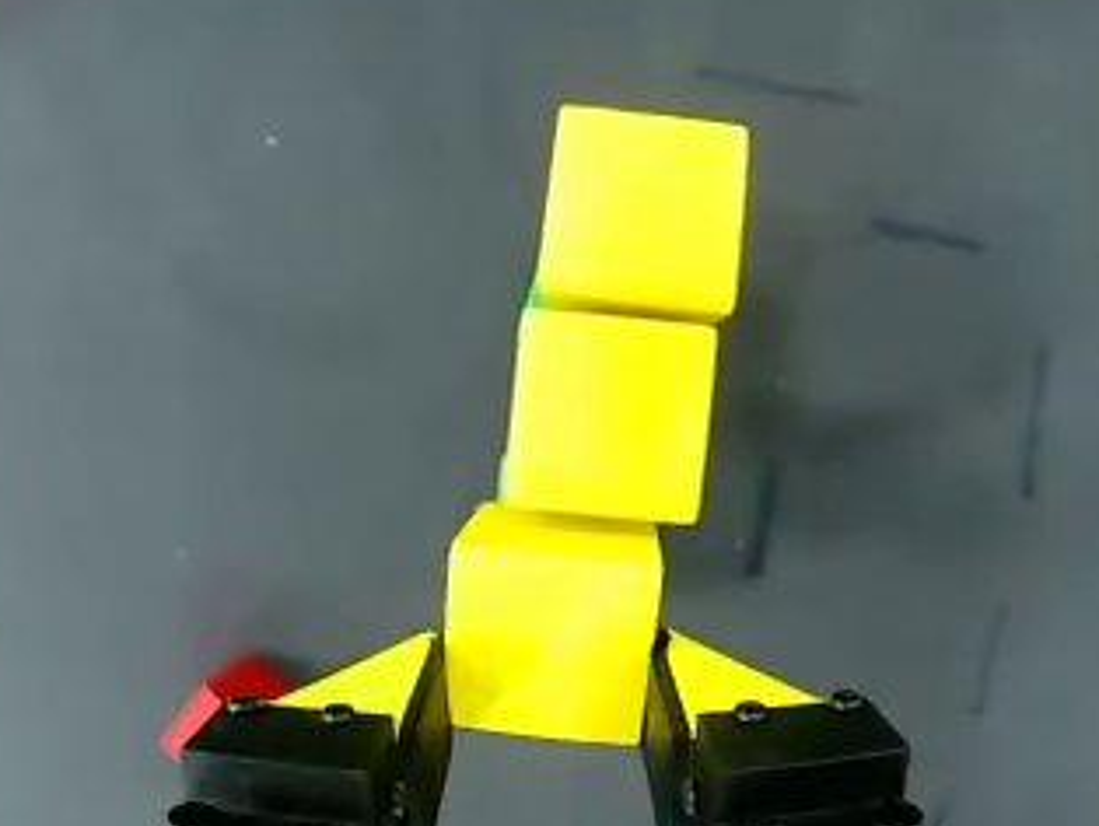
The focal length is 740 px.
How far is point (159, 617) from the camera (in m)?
0.203
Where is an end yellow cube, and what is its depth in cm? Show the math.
Pixel: (554, 593)
Edges: (446, 612), (654, 638)
Size in the image = √((654 − 446)² + (638 − 612)²) = 210 px
True size ≈ 3.0 cm
Depth = focal length × true size ÷ size in the image = 740 × 3.0 ÷ 210 = 10.6 cm
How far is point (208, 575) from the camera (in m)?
0.202
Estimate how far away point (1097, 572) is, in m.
0.188
